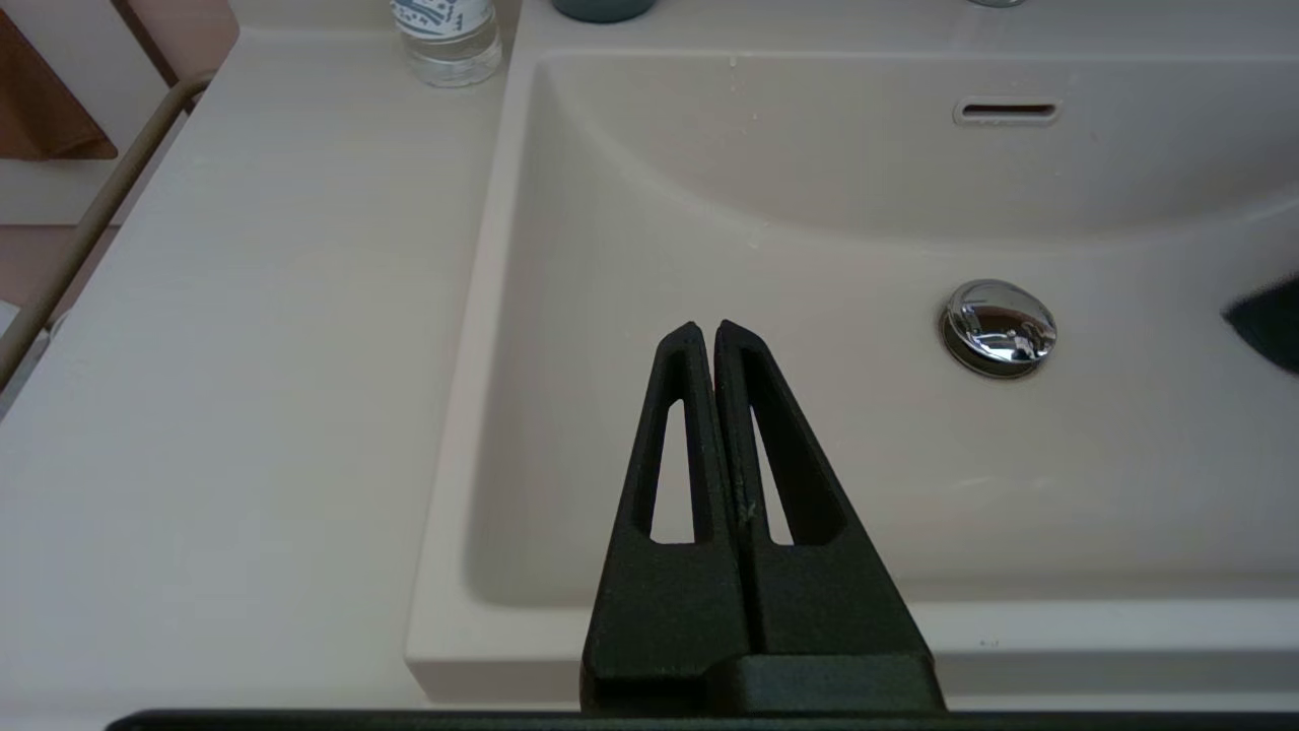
The range from the camera to the chrome round drain plug is 43 cm.
To grasp the chrome round drain plug, the gripper must open about 7 cm.
